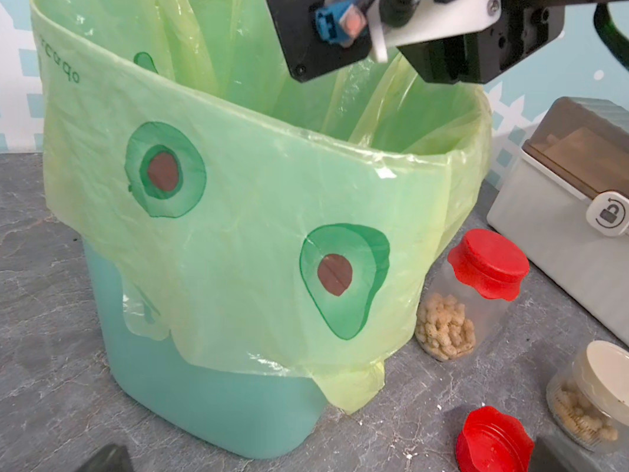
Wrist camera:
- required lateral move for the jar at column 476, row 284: right
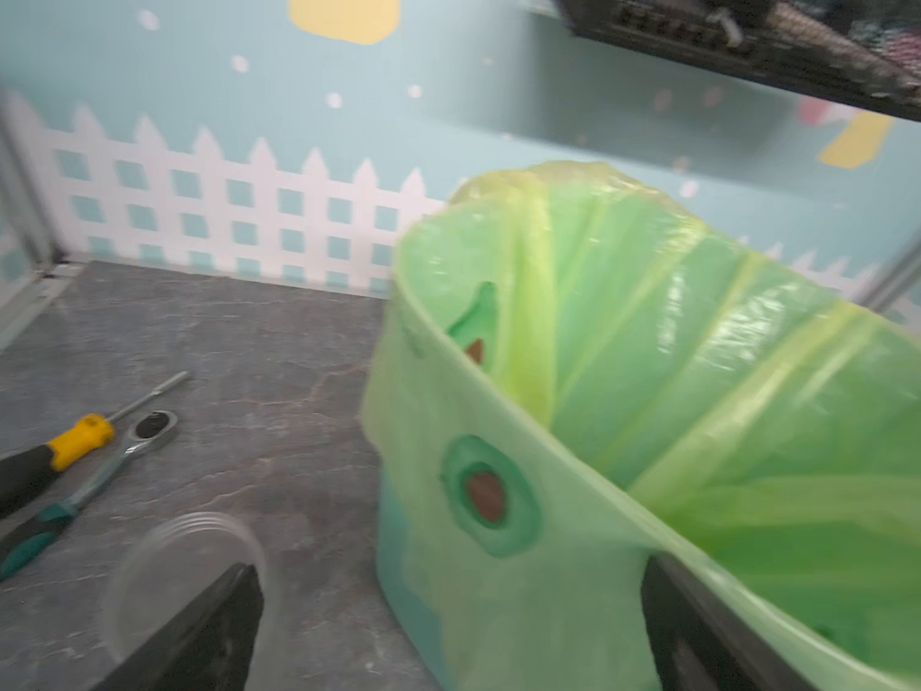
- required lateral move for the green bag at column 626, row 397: right
